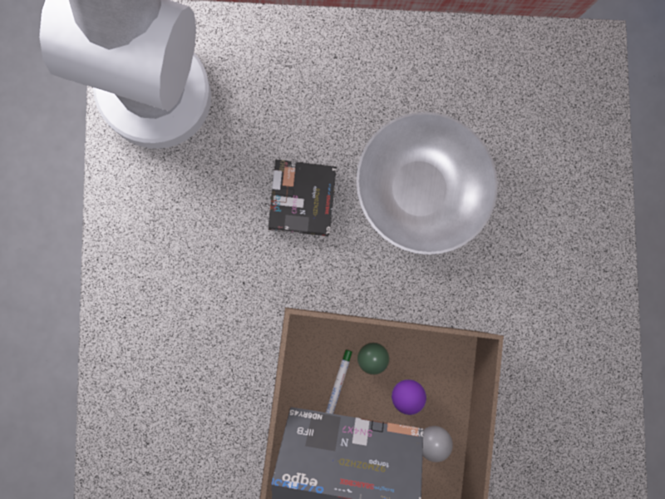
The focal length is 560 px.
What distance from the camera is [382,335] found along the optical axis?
0.719 metres

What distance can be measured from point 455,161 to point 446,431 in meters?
0.346

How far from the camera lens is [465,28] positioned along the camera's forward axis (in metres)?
0.765

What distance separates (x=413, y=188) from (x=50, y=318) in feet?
3.242

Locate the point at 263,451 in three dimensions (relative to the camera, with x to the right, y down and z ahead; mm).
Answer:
(-86, 252, 696)

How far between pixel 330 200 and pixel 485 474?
14.73 inches

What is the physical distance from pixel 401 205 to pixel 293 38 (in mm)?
265

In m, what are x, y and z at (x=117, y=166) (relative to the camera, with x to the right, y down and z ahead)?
(-0.272, -0.105, 0.706)

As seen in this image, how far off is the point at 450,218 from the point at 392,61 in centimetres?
22.6

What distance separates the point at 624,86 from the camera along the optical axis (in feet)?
2.565

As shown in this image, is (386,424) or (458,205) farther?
(458,205)

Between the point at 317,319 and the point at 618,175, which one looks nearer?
the point at 317,319

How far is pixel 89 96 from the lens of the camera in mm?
709

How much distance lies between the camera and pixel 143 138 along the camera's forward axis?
67.7 centimetres

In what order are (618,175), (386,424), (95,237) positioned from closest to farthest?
1. (386,424)
2. (95,237)
3. (618,175)

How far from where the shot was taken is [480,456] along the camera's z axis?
667 millimetres

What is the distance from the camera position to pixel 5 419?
50.39 inches

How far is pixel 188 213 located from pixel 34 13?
997 millimetres

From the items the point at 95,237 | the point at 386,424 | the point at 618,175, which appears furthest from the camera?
the point at 618,175

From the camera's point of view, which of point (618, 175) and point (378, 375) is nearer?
point (378, 375)

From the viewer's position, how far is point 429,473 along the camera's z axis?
2.332 feet

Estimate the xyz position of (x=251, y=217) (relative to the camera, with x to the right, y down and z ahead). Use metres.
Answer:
(-0.104, -0.041, 0.717)

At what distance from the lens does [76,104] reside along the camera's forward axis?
1351 mm
